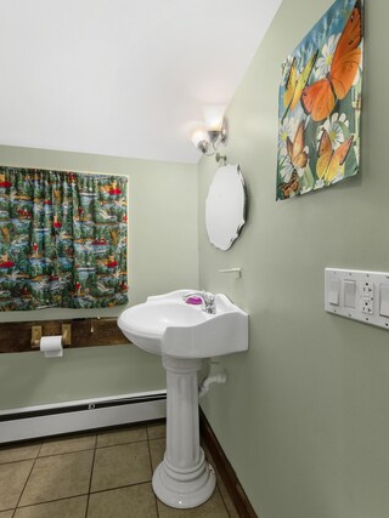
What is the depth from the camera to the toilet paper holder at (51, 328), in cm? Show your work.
Edges: (30, 335), (71, 333)
Actual size across the line of sight ≈ 27.7 cm
Size in pixels = √((71 − 30)² + (335 − 333)²) = 41 px
Focal length ≈ 270 px
Depth = focal length × actual size / size in pixels = 270 × 27.7 / 41 = 182.4 cm
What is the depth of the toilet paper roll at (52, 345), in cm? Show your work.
Edges: (39, 346), (63, 346)
Actual size across the line of sight ≈ 15.7 cm
Size in pixels = 63 − 39 = 24 px
Depth = focal length × actual size / size in pixels = 270 × 15.7 / 24 = 176.6 cm
